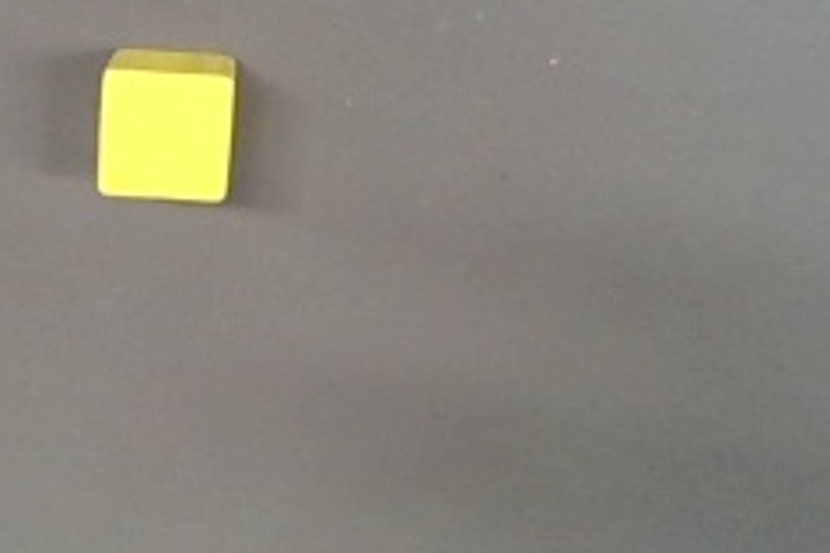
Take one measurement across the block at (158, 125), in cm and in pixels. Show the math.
Actual span ≈ 5.2 cm
Endpoints: (100, 122), (237, 130)
Apparent span = √((237 − 100)² + (130 − 122)²) = 137 px
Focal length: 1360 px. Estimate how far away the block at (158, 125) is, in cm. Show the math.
Depth = focal length × actual span ÷ apparent span = 1360 × 5.2 ÷ 137 = 51.6 cm
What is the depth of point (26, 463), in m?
0.600
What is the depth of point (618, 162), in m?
0.571
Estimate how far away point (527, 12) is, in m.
0.556
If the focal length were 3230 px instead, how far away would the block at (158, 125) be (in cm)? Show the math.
Depth = focal length × actual span ÷ apparent span = 3230 × 5.2 ÷ 137 = 122.6 cm
